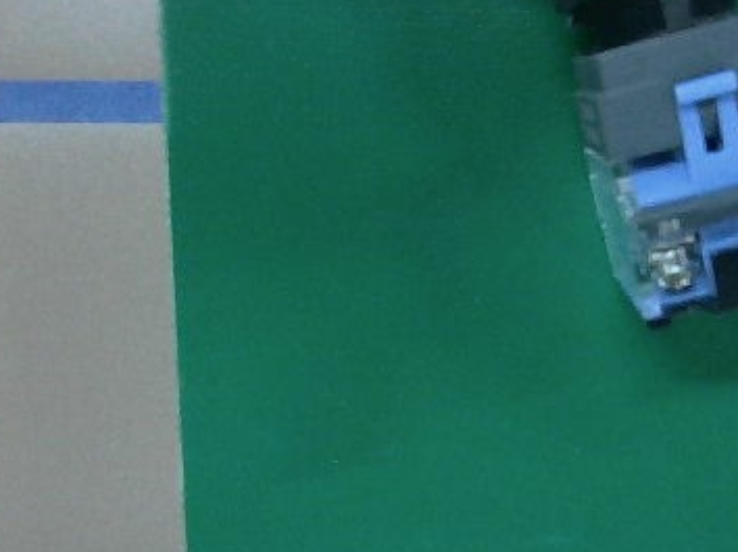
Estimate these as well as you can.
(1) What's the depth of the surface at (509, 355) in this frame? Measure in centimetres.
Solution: 17 cm.
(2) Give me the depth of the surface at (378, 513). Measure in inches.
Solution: 7 in.
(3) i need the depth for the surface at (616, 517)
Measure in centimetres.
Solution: 17 cm.
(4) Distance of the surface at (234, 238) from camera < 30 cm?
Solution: Yes.
